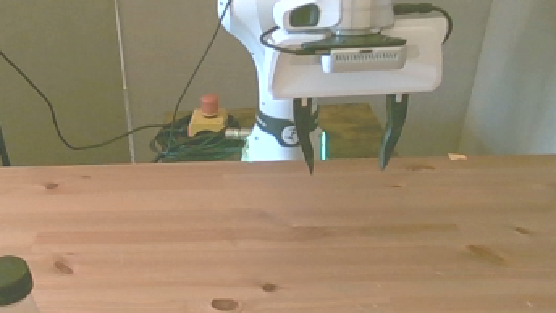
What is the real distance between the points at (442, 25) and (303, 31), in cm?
15.7
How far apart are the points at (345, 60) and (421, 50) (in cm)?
8.2
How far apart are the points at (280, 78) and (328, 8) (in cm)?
9.0
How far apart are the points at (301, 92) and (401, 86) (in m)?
0.111
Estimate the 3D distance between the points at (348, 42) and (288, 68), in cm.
6.8
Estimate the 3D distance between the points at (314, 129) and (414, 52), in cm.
13.5
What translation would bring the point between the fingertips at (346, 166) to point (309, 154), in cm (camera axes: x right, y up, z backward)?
-4.8, 1.4, 1.8
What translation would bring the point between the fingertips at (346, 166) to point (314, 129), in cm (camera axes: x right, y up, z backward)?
-4.5, 4.1, 3.2
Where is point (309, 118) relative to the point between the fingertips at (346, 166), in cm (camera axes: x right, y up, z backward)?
-5.2, 5.3, 3.8
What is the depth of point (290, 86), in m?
0.704
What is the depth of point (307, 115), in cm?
72.6
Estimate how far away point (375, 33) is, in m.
0.670
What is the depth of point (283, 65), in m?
0.693
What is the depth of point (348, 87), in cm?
70.3
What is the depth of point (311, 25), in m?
0.659
